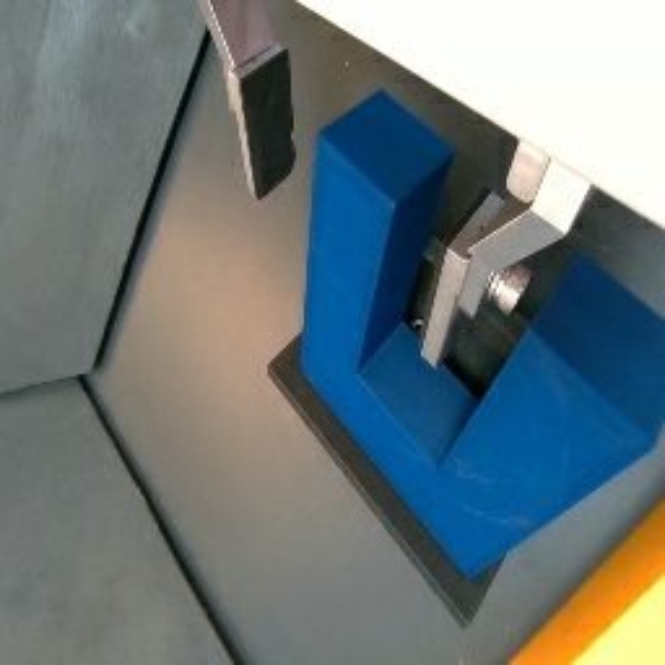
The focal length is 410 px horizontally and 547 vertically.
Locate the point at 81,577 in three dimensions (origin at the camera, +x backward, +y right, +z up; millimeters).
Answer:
(-273, -165, -126)

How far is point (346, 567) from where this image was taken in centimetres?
22.4

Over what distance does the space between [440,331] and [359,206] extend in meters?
0.04

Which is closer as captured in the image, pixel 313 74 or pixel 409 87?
pixel 409 87

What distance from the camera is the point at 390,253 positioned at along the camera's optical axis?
0.400ft

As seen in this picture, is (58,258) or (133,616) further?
(58,258)

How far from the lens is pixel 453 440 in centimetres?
15.1

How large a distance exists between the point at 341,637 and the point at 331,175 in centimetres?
19.6

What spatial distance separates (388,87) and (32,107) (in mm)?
221

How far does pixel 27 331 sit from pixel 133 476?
113 millimetres

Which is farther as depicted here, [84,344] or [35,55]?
[84,344]

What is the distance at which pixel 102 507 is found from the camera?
0.29 metres

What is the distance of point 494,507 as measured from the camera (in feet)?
0.42

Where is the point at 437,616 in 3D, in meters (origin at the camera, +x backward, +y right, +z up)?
(-0.200, 0.056, -0.107)

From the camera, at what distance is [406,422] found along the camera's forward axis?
0.499 ft

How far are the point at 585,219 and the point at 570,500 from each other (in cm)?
10.0

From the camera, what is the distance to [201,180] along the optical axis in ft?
0.87

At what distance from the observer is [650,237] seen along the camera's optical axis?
6.10 inches

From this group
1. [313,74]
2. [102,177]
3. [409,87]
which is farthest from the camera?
[102,177]

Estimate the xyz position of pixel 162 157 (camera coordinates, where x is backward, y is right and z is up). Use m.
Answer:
(-0.282, -0.114, 0.092)

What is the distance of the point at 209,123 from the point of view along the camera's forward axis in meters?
0.26

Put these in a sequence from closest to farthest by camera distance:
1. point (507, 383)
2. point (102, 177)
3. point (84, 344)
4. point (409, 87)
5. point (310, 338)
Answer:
point (507, 383), point (310, 338), point (409, 87), point (102, 177), point (84, 344)

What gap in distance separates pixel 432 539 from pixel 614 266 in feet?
0.36
